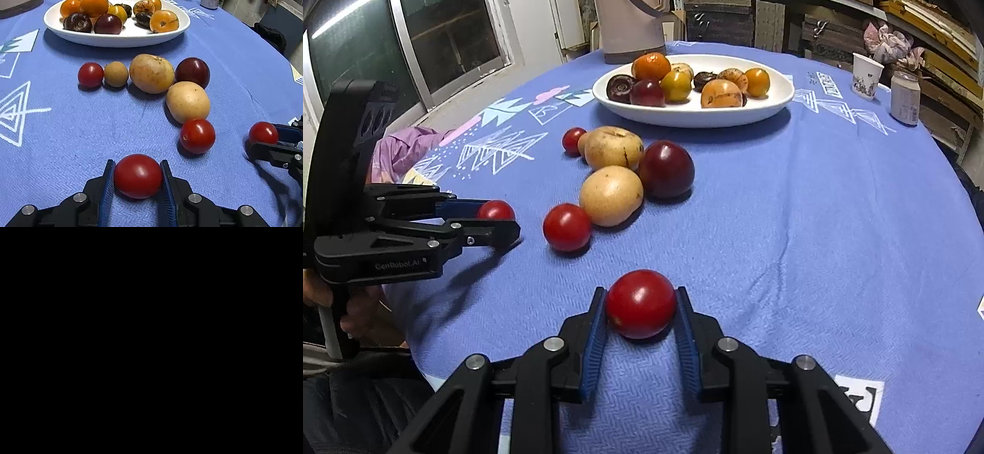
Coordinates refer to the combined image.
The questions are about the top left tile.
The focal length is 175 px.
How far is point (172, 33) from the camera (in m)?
0.21
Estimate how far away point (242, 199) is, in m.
0.12
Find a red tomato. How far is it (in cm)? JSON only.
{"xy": [138, 176], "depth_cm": 10.1}
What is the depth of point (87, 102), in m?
0.17
